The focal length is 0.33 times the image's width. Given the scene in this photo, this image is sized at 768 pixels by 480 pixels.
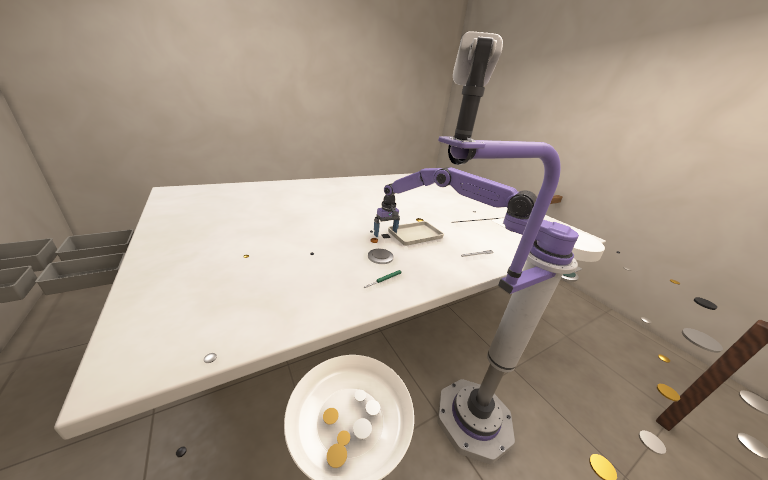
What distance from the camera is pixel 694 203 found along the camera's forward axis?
1793 millimetres

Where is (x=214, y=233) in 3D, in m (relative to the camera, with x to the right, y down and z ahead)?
(-0.744, -0.029, 1.200)

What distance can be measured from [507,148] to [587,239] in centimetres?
124.0

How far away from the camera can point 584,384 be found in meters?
1.627

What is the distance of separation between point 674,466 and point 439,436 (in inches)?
43.83

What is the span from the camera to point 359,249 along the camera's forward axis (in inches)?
47.55

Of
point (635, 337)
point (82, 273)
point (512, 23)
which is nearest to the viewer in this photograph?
point (82, 273)

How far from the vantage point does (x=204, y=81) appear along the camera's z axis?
224.0 centimetres

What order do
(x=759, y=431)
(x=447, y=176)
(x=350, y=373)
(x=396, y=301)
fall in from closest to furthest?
(x=350, y=373) → (x=396, y=301) → (x=447, y=176) → (x=759, y=431)

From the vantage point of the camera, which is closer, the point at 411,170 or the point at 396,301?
the point at 396,301

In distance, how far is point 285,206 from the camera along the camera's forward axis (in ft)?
5.024

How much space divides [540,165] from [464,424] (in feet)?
7.713

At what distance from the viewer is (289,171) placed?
2.908 m

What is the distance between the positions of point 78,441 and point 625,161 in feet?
11.588

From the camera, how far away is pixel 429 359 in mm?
1668

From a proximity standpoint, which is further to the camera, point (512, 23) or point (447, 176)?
point (512, 23)

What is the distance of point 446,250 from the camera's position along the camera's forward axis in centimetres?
128.1

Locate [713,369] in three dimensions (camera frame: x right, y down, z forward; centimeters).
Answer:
(150.7, 59.2, 125.0)

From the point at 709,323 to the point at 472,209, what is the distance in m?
1.758

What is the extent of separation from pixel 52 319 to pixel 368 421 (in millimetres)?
2238

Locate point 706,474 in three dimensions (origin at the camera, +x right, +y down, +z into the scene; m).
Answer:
(1.500, 1.091, 1.271)

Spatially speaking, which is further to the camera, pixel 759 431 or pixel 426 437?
pixel 759 431

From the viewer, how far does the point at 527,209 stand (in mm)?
876
